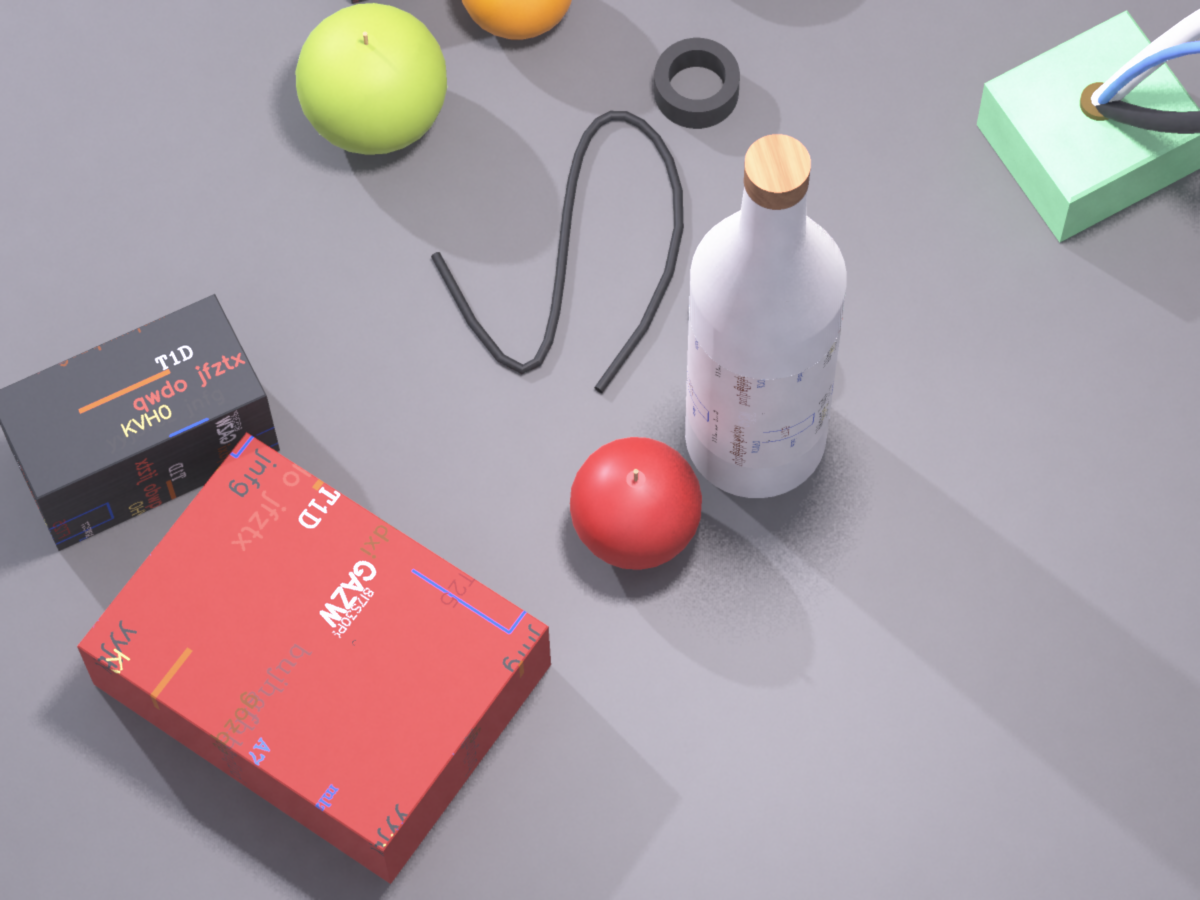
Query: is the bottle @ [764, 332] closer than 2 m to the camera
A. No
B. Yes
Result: B. Yes
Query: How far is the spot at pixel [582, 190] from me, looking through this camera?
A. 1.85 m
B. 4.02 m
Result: A. 1.85 m
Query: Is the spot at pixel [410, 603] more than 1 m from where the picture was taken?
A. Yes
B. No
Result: A. Yes
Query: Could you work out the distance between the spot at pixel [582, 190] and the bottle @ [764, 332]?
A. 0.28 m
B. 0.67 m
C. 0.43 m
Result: A. 0.28 m
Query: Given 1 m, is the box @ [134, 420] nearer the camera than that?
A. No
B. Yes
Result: A. No
